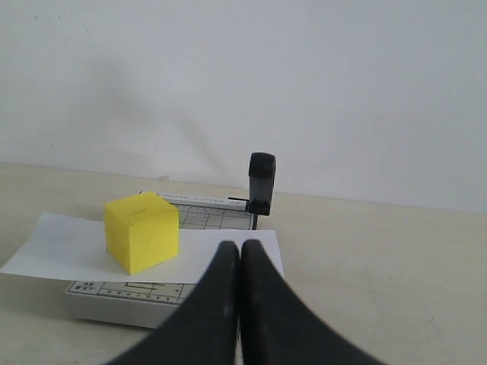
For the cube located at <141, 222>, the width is 8.7 cm.
